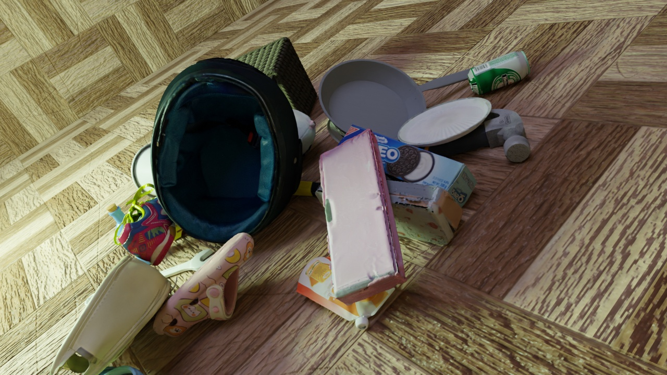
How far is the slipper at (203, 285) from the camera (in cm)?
67.9
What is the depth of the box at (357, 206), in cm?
61.4
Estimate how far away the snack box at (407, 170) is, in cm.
71.7
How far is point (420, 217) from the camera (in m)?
0.642
